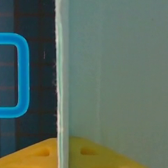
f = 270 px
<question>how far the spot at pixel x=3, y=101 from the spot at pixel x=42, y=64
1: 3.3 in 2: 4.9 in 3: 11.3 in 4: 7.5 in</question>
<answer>1</answer>
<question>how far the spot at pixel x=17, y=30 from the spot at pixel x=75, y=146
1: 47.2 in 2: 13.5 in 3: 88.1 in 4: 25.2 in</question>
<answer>2</answer>
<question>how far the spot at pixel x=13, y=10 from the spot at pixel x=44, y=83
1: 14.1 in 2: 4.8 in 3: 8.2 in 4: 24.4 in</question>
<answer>2</answer>
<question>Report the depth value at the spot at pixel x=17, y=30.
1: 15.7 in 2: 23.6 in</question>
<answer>1</answer>
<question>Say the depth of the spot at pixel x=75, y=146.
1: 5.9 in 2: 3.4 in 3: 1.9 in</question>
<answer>2</answer>
